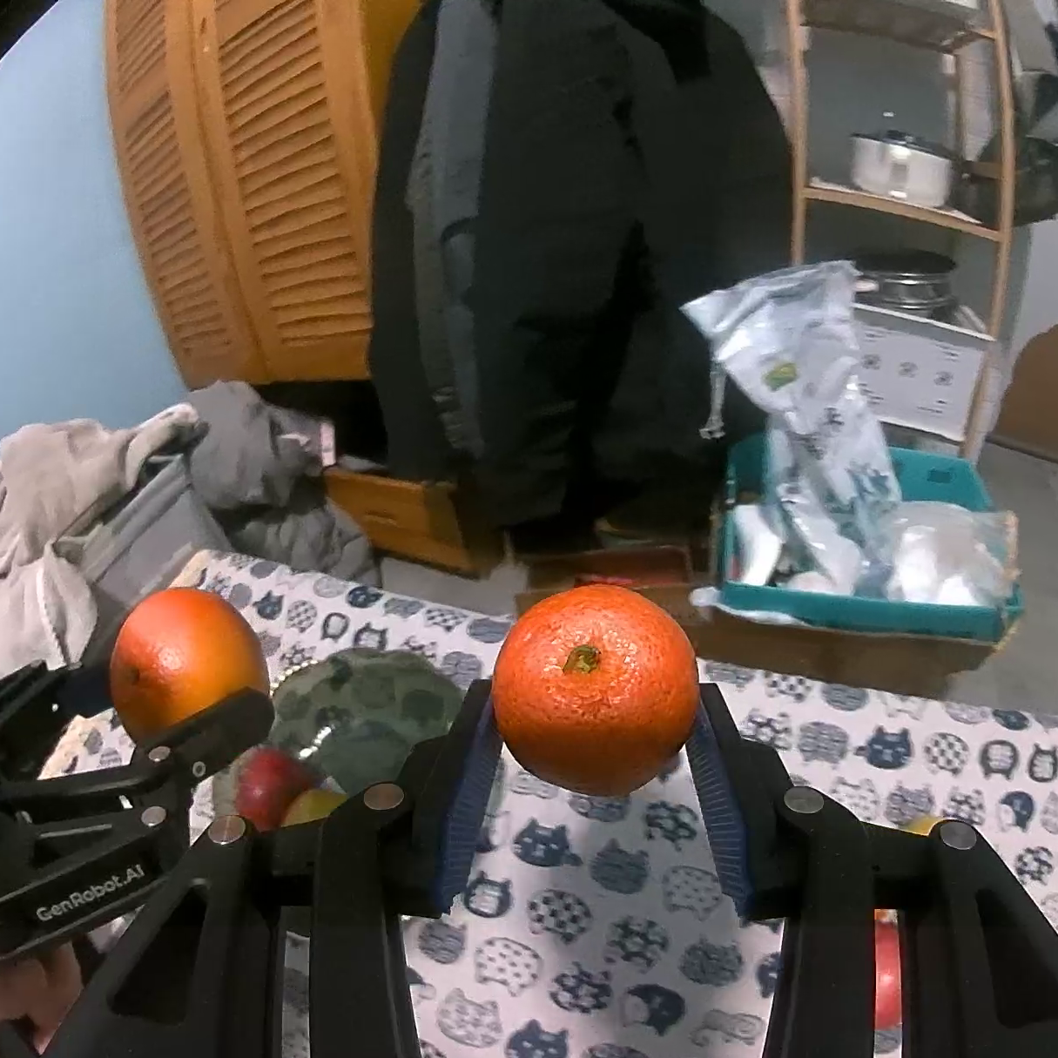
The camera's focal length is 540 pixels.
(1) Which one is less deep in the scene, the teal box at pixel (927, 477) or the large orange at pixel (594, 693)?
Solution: The closer one is the large orange.
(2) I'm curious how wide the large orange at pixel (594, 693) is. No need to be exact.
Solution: Around 4 centimetres, I'd say.
